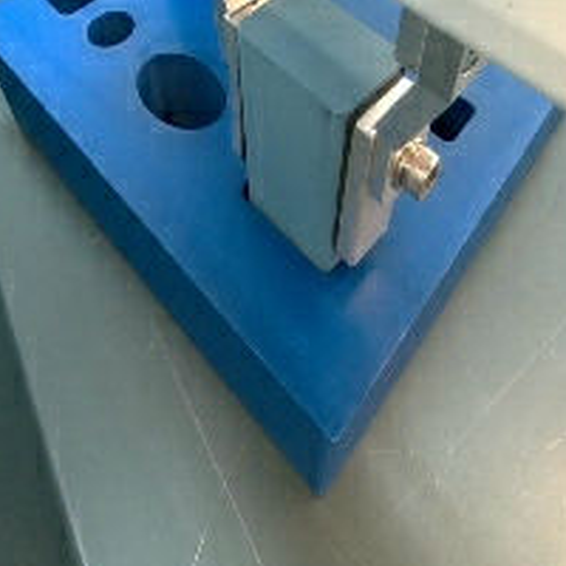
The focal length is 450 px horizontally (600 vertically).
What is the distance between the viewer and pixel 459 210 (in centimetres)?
16.1

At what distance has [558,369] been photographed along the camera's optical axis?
0.623 ft

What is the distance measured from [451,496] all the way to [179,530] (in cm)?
10.1

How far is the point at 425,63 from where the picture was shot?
0.096 m

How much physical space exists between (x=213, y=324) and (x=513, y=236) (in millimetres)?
157

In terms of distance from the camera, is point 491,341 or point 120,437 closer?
point 120,437

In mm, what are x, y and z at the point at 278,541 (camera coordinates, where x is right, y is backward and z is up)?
(-2, -159, -69)

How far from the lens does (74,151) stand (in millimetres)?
180

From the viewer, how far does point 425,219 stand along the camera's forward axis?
15.9 centimetres

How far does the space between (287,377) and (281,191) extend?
0.044 metres

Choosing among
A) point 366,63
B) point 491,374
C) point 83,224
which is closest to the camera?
point 366,63

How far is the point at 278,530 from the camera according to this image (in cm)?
16.0

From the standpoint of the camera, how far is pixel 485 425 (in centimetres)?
17.9

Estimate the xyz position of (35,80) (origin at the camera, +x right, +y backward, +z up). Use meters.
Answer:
(-0.109, -0.190, 0.067)

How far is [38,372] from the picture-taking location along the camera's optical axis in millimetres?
184

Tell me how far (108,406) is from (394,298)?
0.384 ft

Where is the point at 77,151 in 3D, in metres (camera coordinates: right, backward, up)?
(-0.083, -0.177, 0.040)

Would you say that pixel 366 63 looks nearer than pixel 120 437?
Yes

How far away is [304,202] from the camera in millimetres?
133

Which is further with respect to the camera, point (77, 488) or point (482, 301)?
point (482, 301)

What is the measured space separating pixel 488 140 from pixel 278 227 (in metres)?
0.092

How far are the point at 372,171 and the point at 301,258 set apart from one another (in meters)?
0.045

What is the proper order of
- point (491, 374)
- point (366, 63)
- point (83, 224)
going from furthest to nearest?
point (83, 224) → point (491, 374) → point (366, 63)
